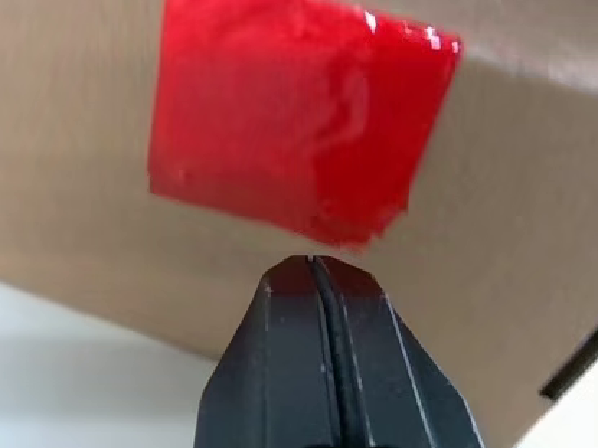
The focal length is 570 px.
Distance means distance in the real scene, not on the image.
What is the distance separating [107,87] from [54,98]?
0.012 m

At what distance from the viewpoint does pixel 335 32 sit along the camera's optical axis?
0.253 feet

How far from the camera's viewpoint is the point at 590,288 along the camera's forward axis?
9.8 cm

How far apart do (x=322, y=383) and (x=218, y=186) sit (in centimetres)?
4.6

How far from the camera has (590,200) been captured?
89 mm

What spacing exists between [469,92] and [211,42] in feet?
0.123

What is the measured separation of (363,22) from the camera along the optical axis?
7.6 cm

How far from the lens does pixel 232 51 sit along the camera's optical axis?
0.270ft

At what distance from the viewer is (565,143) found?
8.4cm

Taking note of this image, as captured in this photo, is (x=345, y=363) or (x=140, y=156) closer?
(x=345, y=363)

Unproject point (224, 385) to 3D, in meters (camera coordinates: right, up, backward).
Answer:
(-0.009, -0.019, -0.065)

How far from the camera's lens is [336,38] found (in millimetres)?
77

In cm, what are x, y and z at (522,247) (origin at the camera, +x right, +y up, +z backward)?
(3.7, -0.4, -9.5)

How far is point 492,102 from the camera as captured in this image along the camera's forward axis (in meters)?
0.081

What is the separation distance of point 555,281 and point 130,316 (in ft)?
0.299

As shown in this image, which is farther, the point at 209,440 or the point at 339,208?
the point at 339,208
